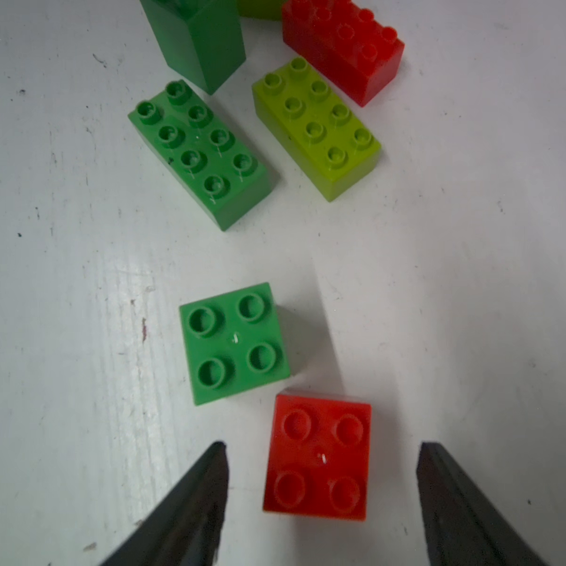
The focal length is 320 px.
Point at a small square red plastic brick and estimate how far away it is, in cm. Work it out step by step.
Pixel: (317, 458)
Opposite edges: (269, 451), (368, 462)
Size in the image = sqrt((368 - 269)**2 + (462 - 451)**2) = 100 px
Physical size ~ 3.5 cm
Depth = focal length * physical size / size in the image = 320 * 3.5 / 100 = 11.2 cm
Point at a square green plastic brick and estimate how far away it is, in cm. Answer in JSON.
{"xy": [233, 343], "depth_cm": 10.7}
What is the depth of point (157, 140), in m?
0.148
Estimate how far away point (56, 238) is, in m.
0.151
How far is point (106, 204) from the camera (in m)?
0.157
